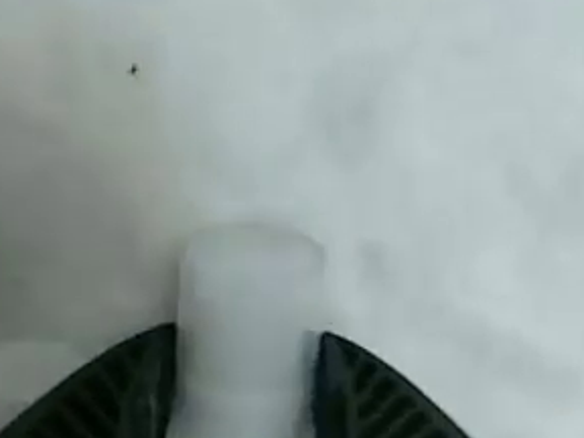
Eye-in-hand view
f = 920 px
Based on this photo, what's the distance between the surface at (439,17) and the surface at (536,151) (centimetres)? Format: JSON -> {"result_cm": 2.1}
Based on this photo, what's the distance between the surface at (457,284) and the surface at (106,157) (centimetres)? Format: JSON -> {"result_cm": 4.8}
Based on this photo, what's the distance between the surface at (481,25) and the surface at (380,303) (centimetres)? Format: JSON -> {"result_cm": 3.8}
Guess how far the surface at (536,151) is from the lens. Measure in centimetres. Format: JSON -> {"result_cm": 11.4}
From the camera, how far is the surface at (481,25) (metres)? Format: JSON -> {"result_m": 0.107}
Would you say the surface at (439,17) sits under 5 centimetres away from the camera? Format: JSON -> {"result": false}
